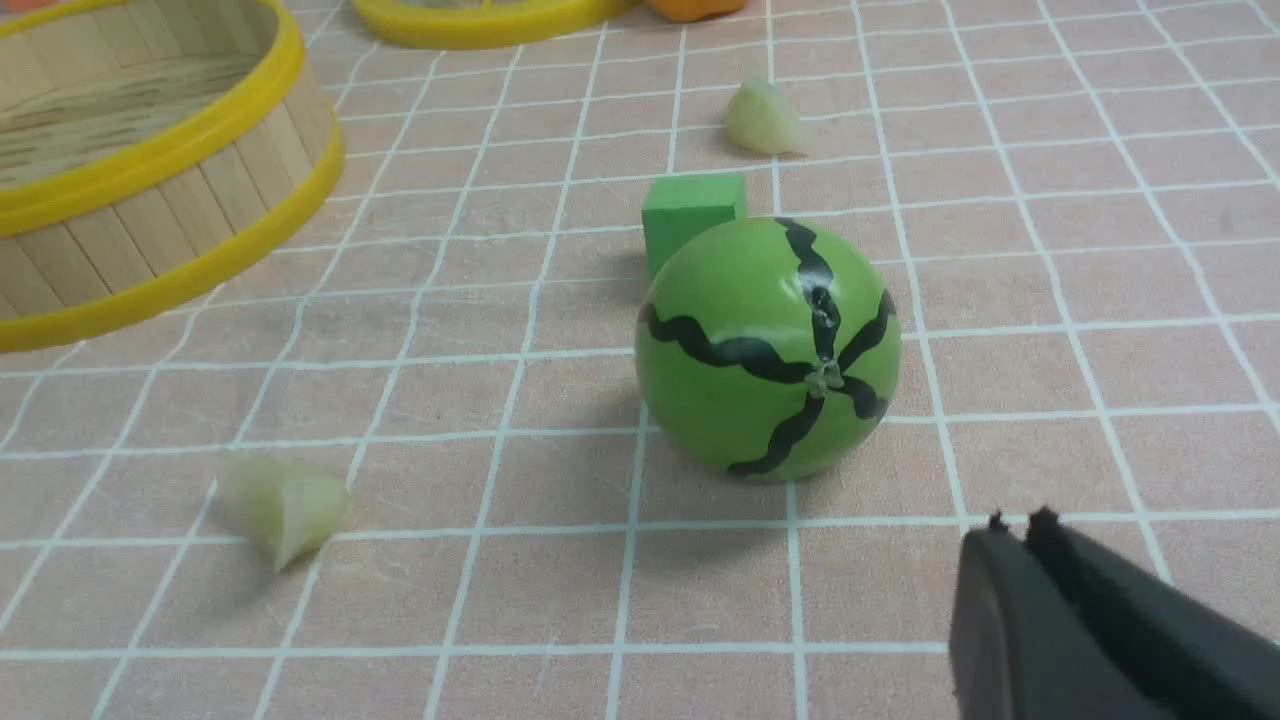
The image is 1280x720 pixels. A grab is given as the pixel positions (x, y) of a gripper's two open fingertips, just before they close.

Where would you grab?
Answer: [[239, 443], [350, 577]]

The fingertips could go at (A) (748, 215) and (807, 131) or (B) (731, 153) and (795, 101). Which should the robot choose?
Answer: B

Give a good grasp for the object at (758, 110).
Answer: [[725, 100], [798, 153]]

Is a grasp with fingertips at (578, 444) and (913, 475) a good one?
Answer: No

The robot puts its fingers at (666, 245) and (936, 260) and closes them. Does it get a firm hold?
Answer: No

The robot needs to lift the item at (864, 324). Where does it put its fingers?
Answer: [[613, 370], [922, 324]]

